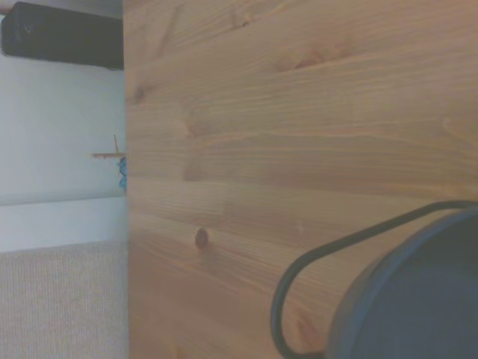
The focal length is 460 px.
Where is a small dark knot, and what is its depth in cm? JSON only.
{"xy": [200, 238], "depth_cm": 47.1}
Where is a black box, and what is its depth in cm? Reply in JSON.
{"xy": [63, 36], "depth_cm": 165.7}
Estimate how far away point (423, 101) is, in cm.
27.3
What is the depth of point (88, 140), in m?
1.932
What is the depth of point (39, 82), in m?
1.827
